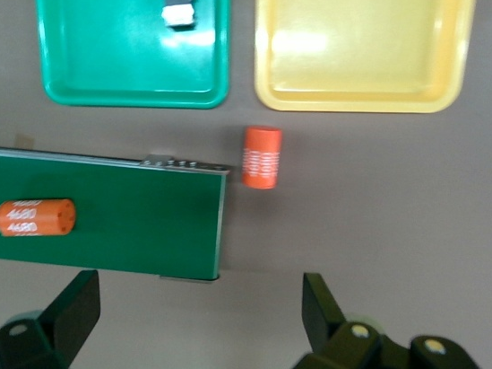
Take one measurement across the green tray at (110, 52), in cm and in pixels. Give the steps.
True size ≈ 25.2 cm
Edge pixels: (38, 23), (228, 23)
Size in the image = 228 − 38 = 190 px
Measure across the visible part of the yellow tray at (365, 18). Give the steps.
True size ≈ 26.7 cm
Edge pixels: (257, 25), (470, 25)
Size in the image = 470 − 257 = 213 px
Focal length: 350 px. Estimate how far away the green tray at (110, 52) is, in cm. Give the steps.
Distance from the camera = focal length × true size ÷ size in the image = 350 × 25.2 ÷ 190 = 46.4 cm
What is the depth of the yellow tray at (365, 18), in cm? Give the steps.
Distance from the camera = focal length × true size ÷ size in the image = 350 × 26.7 ÷ 213 = 43.9 cm
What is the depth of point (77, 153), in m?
0.513
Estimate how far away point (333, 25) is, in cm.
46.1
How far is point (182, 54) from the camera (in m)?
0.477
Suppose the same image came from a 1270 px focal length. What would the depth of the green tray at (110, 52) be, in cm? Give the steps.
Distance from the camera = focal length × true size ÷ size in the image = 1270 × 25.2 ÷ 190 = 168.4 cm
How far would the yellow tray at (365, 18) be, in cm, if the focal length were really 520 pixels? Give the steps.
Distance from the camera = focal length × true size ÷ size in the image = 520 × 26.7 ÷ 213 = 65.2 cm
